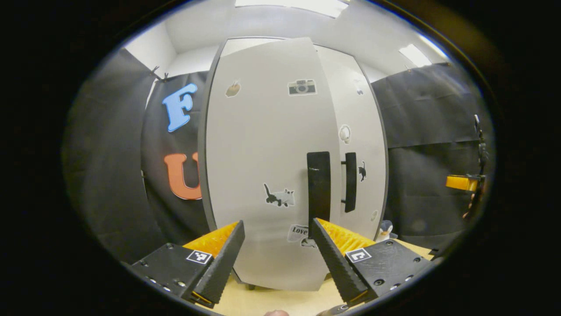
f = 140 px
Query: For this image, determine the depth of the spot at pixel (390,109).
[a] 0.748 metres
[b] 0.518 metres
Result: b
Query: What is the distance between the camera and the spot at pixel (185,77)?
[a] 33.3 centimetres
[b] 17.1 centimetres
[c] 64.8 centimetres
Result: c
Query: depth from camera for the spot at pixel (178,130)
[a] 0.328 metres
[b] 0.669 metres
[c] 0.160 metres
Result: b
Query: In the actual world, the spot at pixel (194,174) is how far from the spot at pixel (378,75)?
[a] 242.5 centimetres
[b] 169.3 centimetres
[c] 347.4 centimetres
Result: a
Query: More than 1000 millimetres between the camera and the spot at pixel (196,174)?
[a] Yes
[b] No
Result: b
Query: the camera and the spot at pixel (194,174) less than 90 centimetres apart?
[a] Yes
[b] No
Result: a
